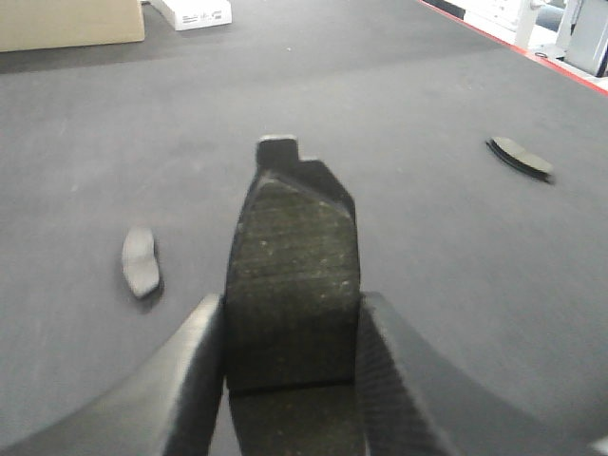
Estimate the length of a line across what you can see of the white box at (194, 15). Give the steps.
Real size ≈ 16.5 cm
Opposite edges: (163, 15), (231, 15)
Size in pixels = 231 − 163 = 68 px
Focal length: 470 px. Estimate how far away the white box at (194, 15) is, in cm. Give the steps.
Depth = focal length × real size ÷ size in pixels = 470 × 16.5 ÷ 68 = 114.0 cm
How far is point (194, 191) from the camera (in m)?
0.607
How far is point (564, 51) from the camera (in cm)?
167.0
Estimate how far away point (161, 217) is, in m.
0.566
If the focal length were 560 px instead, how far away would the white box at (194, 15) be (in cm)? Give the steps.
Depth = focal length × real size ÷ size in pixels = 560 × 16.5 ÷ 68 = 135.9 cm
